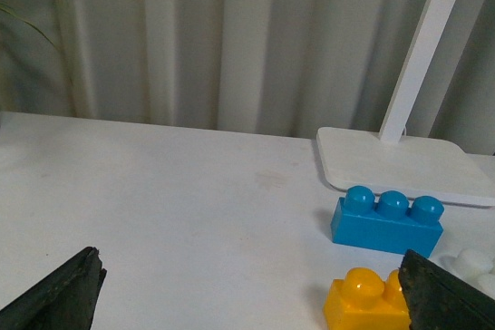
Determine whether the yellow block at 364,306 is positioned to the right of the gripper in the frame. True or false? true
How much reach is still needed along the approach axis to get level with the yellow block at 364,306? about 10.8 cm
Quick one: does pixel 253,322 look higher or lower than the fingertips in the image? lower
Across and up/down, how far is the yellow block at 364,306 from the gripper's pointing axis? right by 10.1 cm, down by 13.6 cm
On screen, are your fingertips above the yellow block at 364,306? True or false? true
